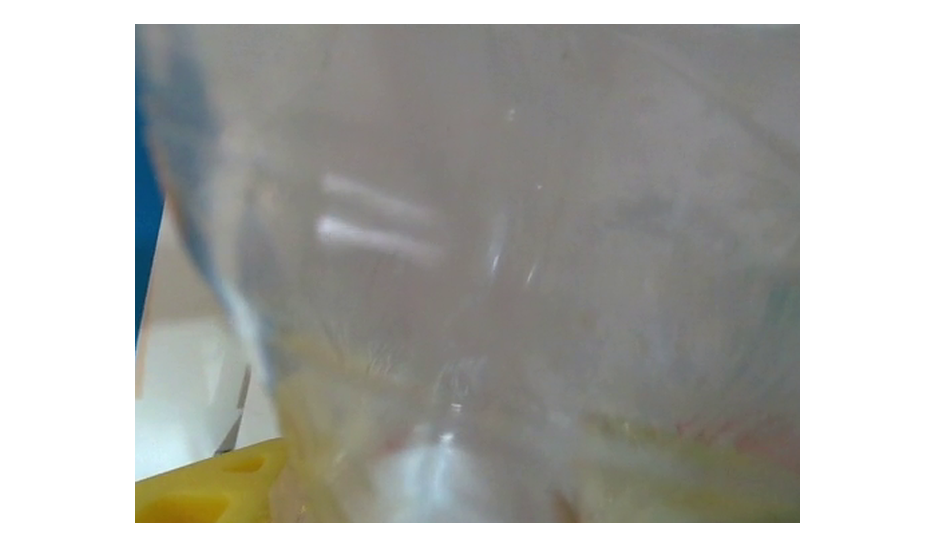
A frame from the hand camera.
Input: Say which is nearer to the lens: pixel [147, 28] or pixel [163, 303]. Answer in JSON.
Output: {"value": "pixel [147, 28]"}
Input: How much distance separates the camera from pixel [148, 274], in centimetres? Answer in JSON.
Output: {"value_cm": 59.5}
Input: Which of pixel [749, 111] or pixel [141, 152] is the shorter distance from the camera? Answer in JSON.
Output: {"value": "pixel [749, 111]"}
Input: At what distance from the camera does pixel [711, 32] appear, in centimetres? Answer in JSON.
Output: {"value_cm": 27.2}
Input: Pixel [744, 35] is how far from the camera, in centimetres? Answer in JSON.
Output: {"value_cm": 26.0}
